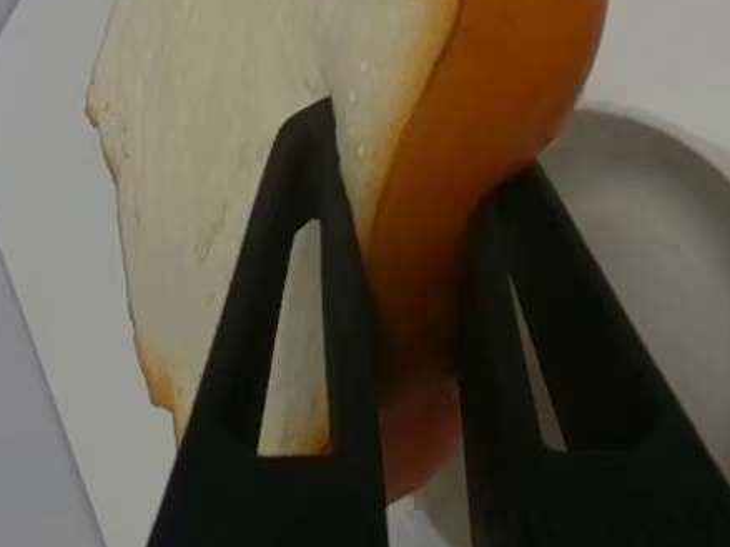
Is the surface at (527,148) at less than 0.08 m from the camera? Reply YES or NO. NO
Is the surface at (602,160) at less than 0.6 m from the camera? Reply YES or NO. YES
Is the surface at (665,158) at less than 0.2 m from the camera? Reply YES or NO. NO
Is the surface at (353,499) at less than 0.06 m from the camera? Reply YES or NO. NO
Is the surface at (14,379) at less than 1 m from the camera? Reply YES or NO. YES
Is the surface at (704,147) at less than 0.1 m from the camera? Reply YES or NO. NO
